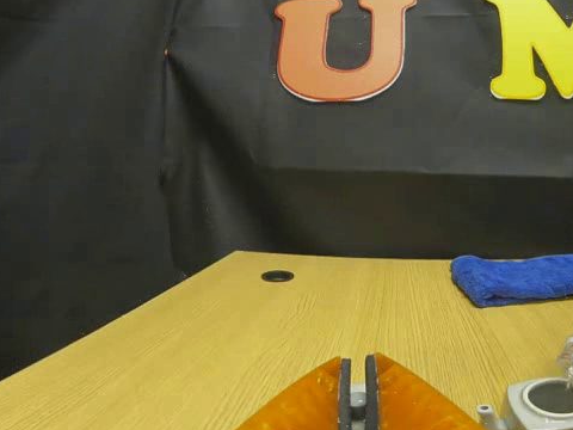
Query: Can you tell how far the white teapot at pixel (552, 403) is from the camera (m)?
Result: about 0.15 m
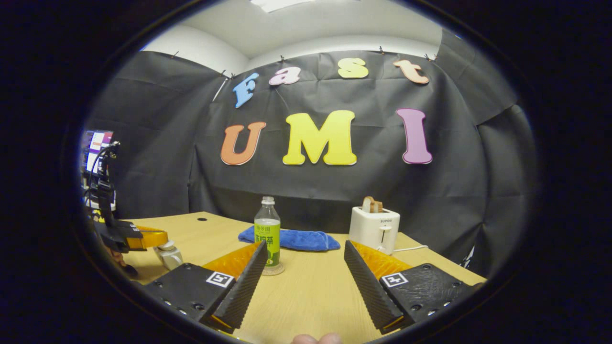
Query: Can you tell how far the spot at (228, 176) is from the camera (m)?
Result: about 0.85 m
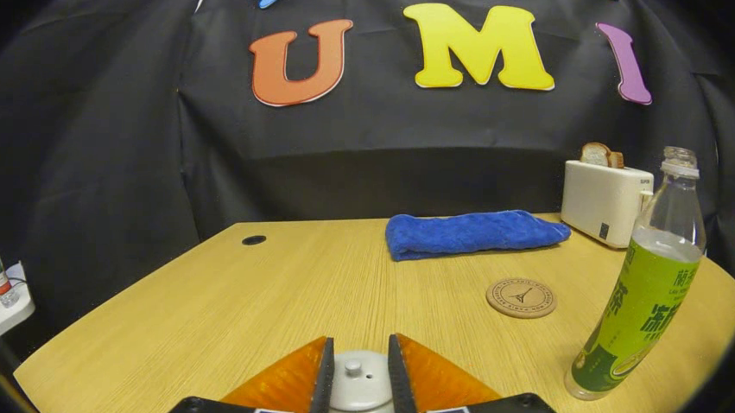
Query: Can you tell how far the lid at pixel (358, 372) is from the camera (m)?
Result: about 0.11 m
